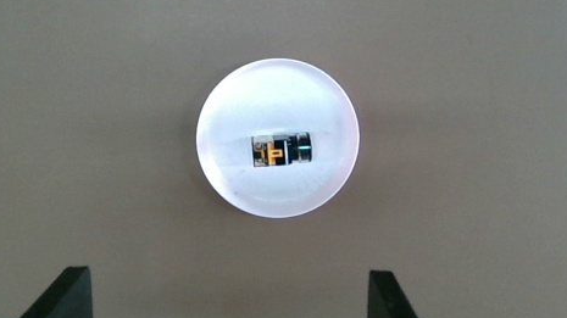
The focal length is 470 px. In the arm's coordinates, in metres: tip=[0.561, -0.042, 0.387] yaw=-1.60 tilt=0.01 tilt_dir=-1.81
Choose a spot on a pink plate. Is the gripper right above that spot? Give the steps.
Pink plate: at (237, 180)
Spot straight below the gripper: (249, 122)
Error right in the picture ≈ -0.015 m
Error up in the picture ≈ -0.069 m
Picture right, in the arm's axes = (cos(yaw), sin(yaw)) = (cos(-1.60), sin(-1.60)) = (-0.029, -1.000)
Picture up, in the arm's axes = (-sin(yaw), cos(yaw)) = (1.000, -0.029)
Move = error right · picture right + error up · picture up = -0.015 · (-0.029, -1.000) + (-0.069) · (1.000, -0.029) = (-0.069, 0.017) m
New position = tip + move = (0.561, -0.042) + (-0.069, 0.017) = (0.492, -0.025) m
Distance to move = √((-0.069)² + 0.017²) = 0.071 m
Lined up (within 0.02 m)? 0.071 ≥ 0.02, so no
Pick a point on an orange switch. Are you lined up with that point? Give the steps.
Orange switch: at (282, 149)
Spot straight below the gripper: (249, 122)
Error right in the picture ≈ 0.037 m
Error up in the picture ≈ -0.026 m
Picture right, in the arm's axes = (cos(yaw), sin(yaw)) = (cos(-1.60), sin(-1.60)) = (-0.029, -1.000)
Picture up, in the arm's axes = (-sin(yaw), cos(yaw)) = (1.000, -0.029)
Move = error right · picture right + error up · picture up = 0.037 · (-0.029, -1.000) + (-0.026) · (1.000, -0.029) = (-0.027, -0.036) m
New position = tip + move = (0.561, -0.042) + (-0.027, -0.036) = (0.534, -0.078) m
Distance to move = √((-0.027)² + (-0.036)²) = 0.045 m
Lined up (within 0.02 m)? 0.045 ≥ 0.02, so no
